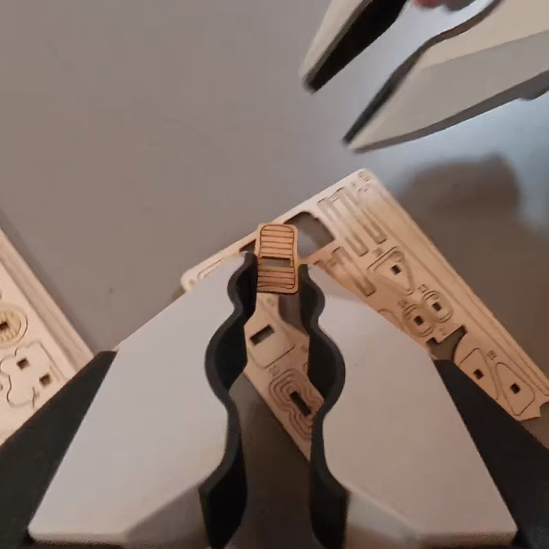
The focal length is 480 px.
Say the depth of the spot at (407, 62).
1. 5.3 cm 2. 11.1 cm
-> 2
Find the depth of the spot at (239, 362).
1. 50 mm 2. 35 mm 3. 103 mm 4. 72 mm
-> 3
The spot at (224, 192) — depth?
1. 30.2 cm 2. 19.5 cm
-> 2
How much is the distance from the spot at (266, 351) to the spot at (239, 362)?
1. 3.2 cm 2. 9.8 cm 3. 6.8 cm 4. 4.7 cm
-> 3
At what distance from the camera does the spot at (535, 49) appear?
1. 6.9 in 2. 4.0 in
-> 2
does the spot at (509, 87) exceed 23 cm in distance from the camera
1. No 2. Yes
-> 1
